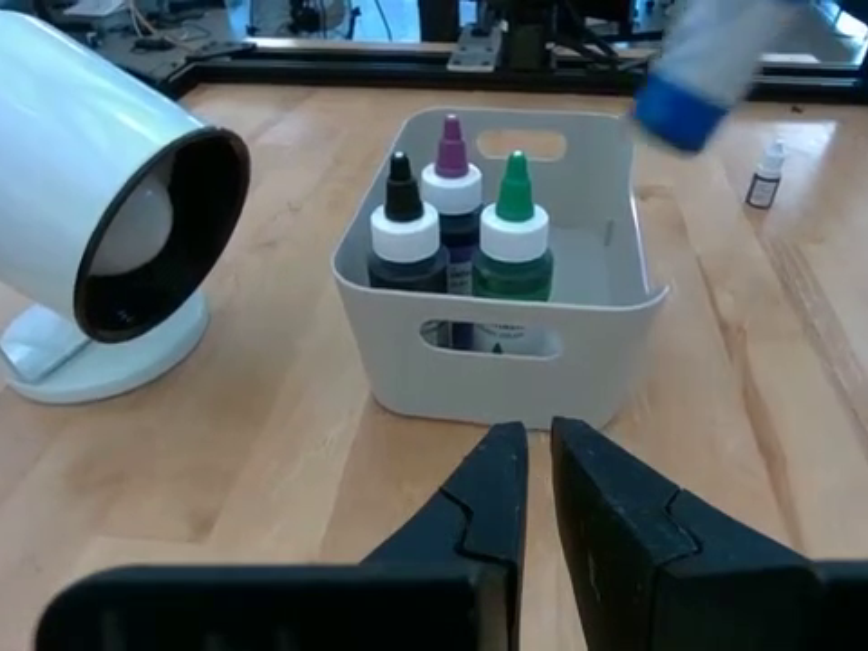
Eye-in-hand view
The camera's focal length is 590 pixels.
Operator: For 'the gripper does not have the white cylinder at (37, 134) on its ___ side' to be inaccurate in the camera view, which word goes in the blank, left or right?
Robot: Left.
Operator: Which direction, left or right as seen in the image, should the white cylinder at (37, 134) be nudged to get it closer to the purple-capped bottle at (451, 174)?
Robot: Right.
